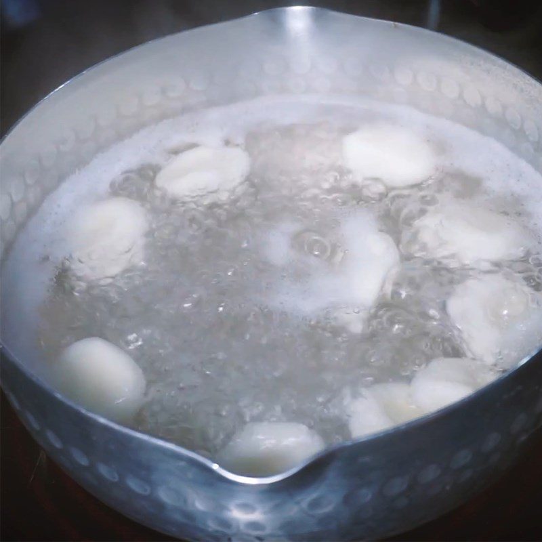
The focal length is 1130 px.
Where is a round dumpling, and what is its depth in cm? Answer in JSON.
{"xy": [465, 236], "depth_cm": 35.0}
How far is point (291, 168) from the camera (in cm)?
38.7
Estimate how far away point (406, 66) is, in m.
0.390
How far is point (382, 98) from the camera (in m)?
0.408
